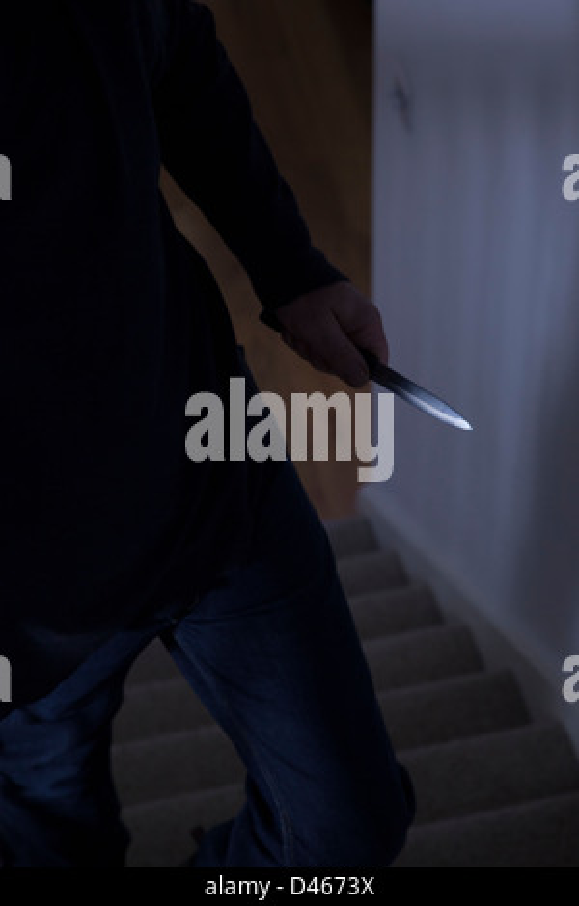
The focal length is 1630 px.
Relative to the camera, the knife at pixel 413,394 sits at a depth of 136.0 cm.
